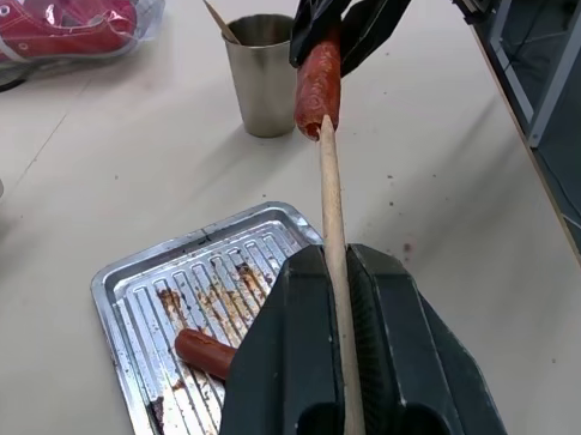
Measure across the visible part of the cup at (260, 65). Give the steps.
Real span ≈ 9.7 cm
Edge pixels: (258, 14), (263, 136)
Apparent span = sqrt((263 - 258)^2 + (136 - 14)^2) = 122 px
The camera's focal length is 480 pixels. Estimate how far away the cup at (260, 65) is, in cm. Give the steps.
Distance from the camera = focal length * real span / apparent span = 480 * 9.7 / 122 = 38.2 cm
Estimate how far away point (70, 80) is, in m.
0.482
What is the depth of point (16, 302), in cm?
28.5
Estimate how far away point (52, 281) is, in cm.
29.6
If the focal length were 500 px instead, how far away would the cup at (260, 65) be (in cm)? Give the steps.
Distance from the camera = focal length * real span / apparent span = 500 * 9.7 / 122 = 39.8 cm
